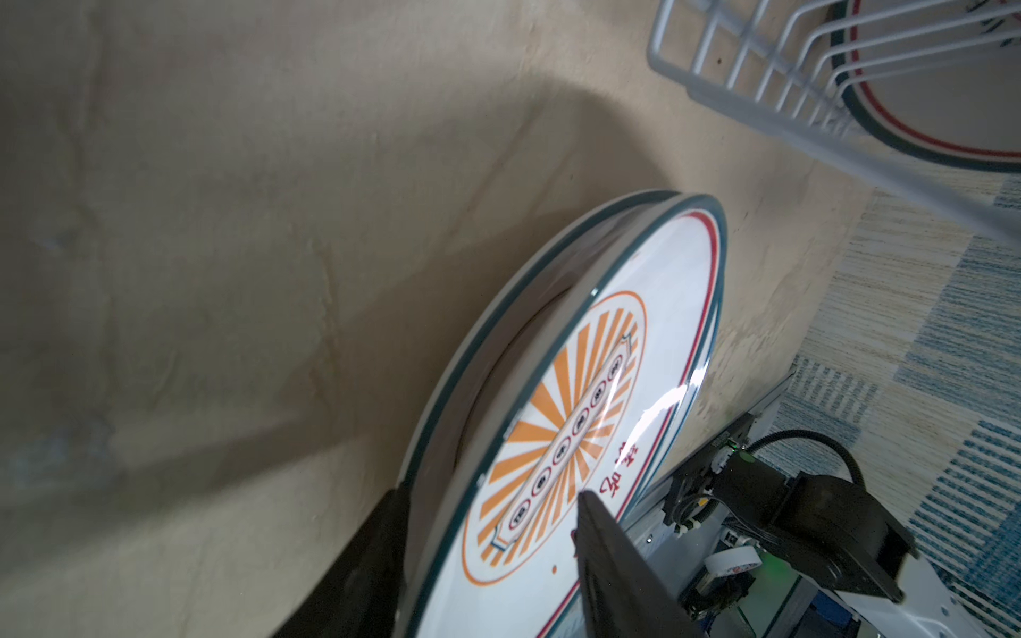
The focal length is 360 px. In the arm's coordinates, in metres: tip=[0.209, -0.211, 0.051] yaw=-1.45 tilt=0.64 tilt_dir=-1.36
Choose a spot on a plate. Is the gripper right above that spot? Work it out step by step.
Plate: at (572, 424)
Where the gripper would land: (415, 424)
Gap right in the image ≈ 0.060 m
Gap up in the image ≈ -0.017 m
Image right, in the arm's axes = (cos(yaw), sin(yaw)) = (cos(-1.45), sin(-1.45)) = (0.121, -0.993)
Image up, in the arm's axes = (-sin(yaw), cos(yaw)) = (0.993, 0.121)
Move = gap right × image right + gap up × image up = 0.060 × (0.121, -0.993) + (-0.017) × (0.993, 0.121) = (-0.010, -0.062) m
New position = tip + move = (0.209, -0.211) + (-0.010, -0.062) = (0.199, -0.273) m
Length of the move = √((-0.010)² + (-0.062)²) = 0.063 m
Lined up (within 0.02 m)? 0.063 ≥ 0.02, so no
